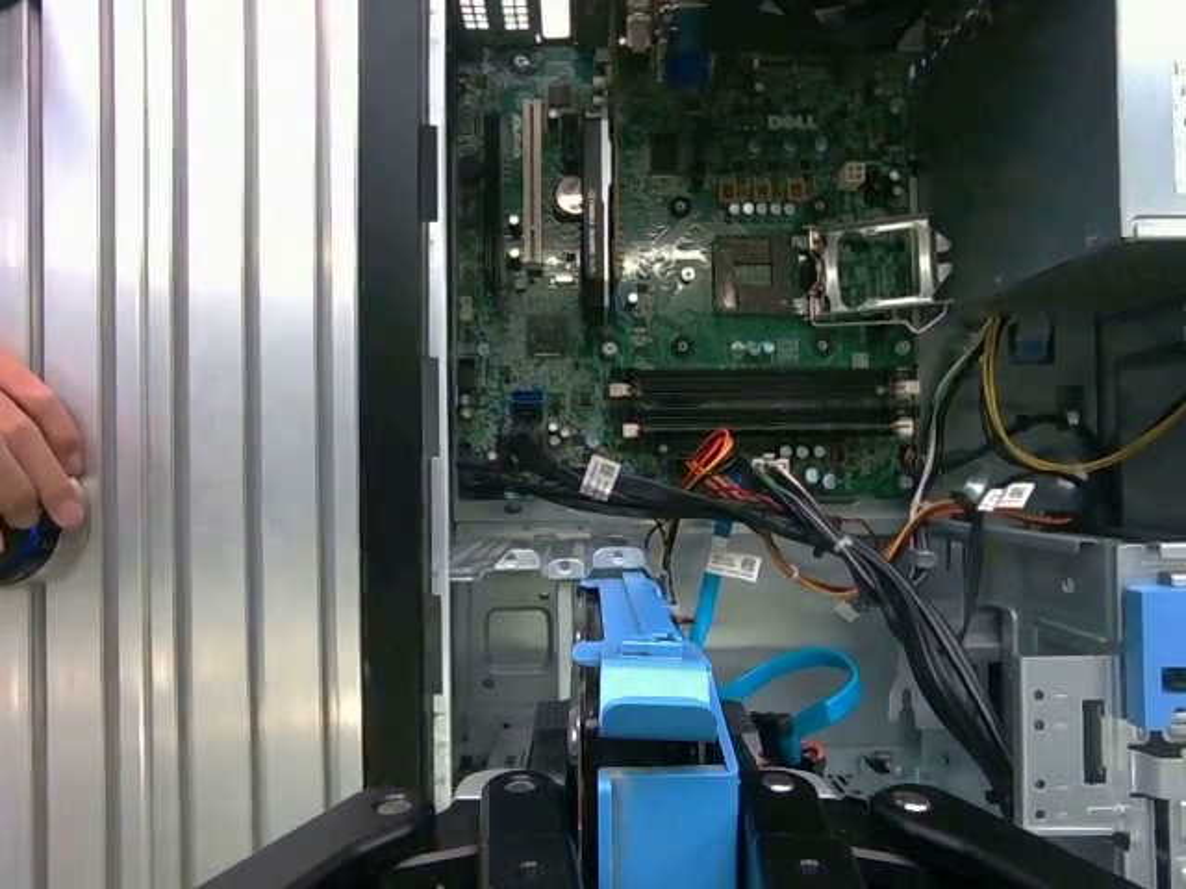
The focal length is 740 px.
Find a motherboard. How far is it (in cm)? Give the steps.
Pixel: (636, 276)
Endpoints: (681, 456), (688, 59)
Apparent span = √((688 − 681)² + (456 − 59)²) = 397 px
True span ≈ 21.0 cm
Distance = focal length × true span / apparent span = 740 × 21.0 / 397 = 39.1 cm
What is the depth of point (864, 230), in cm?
38.2
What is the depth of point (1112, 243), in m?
0.26
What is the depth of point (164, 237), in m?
0.40
